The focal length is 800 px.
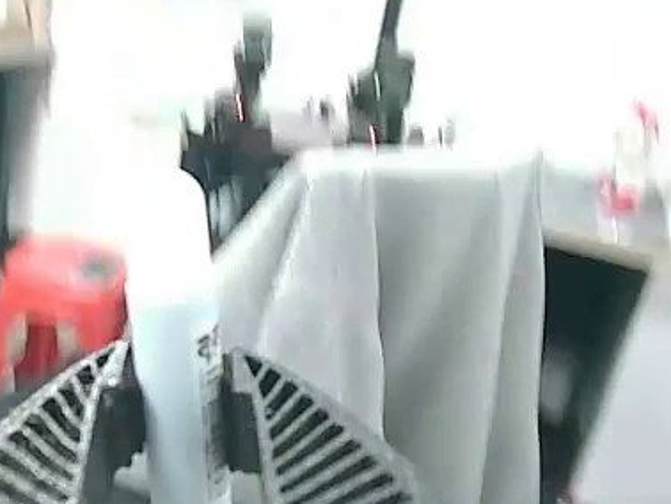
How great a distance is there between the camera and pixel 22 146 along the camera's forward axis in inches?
91.50

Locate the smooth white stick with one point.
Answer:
[174, 272]

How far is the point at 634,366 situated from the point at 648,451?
0.621 feet

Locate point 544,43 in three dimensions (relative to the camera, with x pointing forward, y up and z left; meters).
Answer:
(1.780, 0.446, -0.441)

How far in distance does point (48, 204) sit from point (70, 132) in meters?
0.243

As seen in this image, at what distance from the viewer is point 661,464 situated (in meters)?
1.830

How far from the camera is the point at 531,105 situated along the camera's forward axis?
5.947 feet

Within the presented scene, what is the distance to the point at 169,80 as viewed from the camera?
2127 millimetres

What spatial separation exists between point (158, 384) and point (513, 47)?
1.801 meters

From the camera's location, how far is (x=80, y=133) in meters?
2.250

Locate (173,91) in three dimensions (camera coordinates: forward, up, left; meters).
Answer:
(2.130, 0.435, 0.437)

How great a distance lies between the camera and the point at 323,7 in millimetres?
1958

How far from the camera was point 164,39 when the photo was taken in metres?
2.104

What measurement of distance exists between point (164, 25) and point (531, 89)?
0.956m

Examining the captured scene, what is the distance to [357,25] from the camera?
76.12 inches
